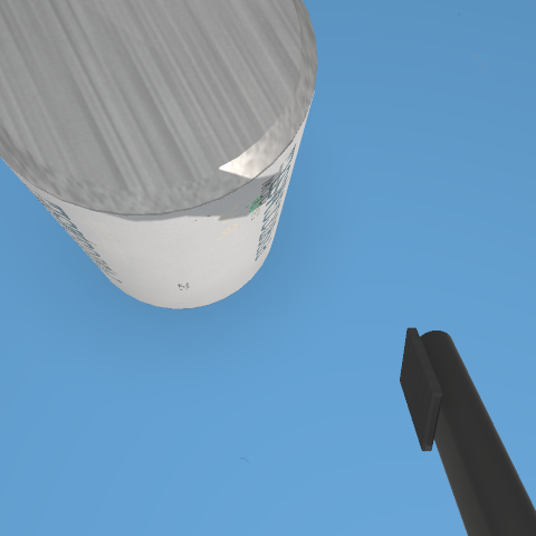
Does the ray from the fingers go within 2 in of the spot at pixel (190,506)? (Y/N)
N
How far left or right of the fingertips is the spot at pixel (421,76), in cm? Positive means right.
9.1
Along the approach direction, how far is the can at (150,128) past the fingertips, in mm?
30
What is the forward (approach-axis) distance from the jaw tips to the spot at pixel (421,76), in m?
0.176
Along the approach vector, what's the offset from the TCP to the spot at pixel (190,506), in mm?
48
